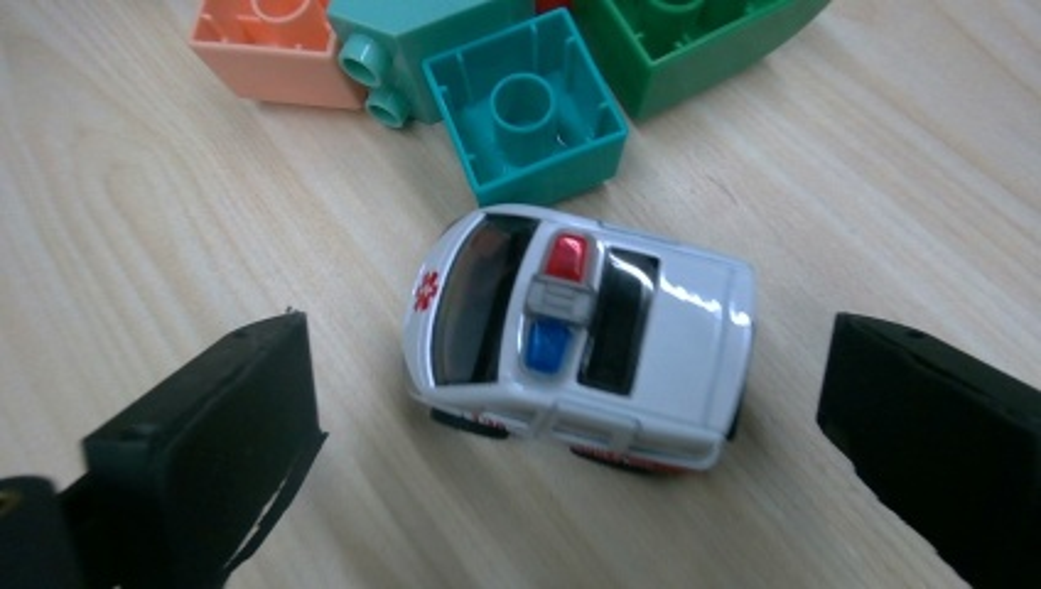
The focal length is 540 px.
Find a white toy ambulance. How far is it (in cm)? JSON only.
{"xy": [578, 337], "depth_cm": 7.4}
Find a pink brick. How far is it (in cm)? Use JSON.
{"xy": [268, 42], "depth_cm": 11.3}
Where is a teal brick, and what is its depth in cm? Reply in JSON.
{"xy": [529, 111], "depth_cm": 11.0}
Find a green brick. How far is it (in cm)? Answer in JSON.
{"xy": [688, 38], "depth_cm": 10.9}
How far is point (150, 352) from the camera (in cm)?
11.8
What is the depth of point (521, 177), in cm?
9.9
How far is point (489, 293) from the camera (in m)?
0.08
